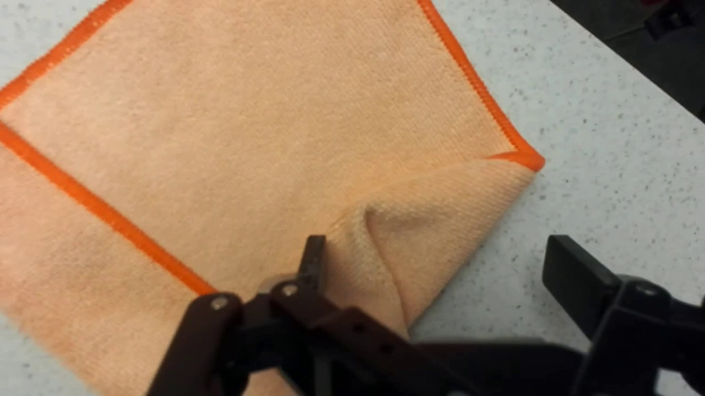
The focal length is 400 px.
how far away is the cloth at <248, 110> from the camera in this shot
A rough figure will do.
0.17 metres or so.
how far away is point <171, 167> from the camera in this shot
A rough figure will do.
0.17 metres or so.
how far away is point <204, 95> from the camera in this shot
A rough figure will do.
0.17 metres or so.
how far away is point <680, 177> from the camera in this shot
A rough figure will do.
0.19 metres or so.
